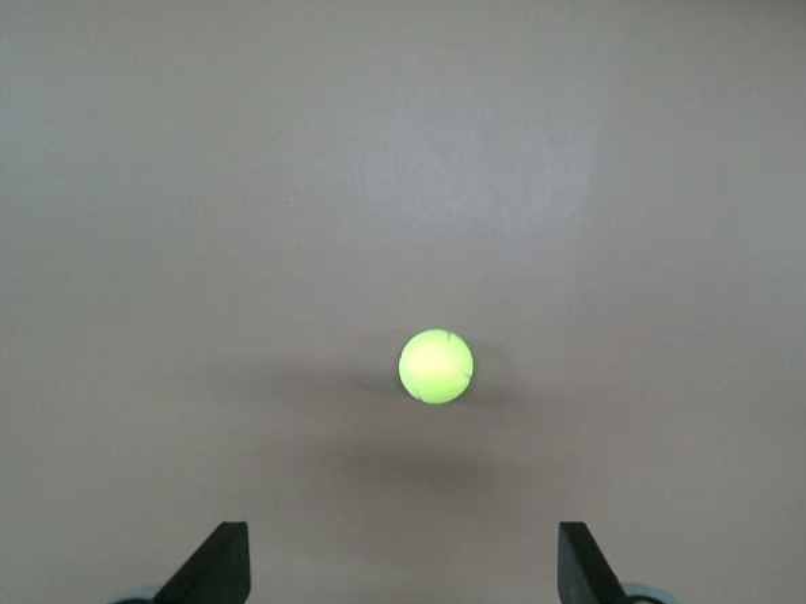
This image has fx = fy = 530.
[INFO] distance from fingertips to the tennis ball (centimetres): 30.6
